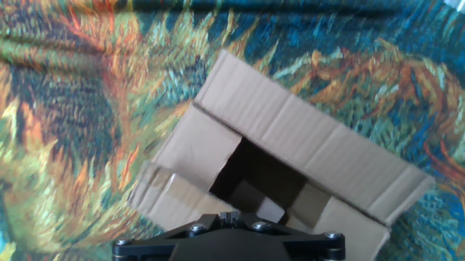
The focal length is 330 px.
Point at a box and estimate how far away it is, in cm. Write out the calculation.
Pixel: (245, 114)
Edges: (188, 107), (389, 229)
Size in the image = sqrt((389 - 188)^2 + (229 - 107)^2) = 235 px
Actual size: about 20.3 cm
Depth = focal length * actual size / size in the image = 330 * 20.3 / 235 = 28.5 cm
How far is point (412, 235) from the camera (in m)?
0.41
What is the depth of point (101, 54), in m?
0.44
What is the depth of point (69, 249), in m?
0.43
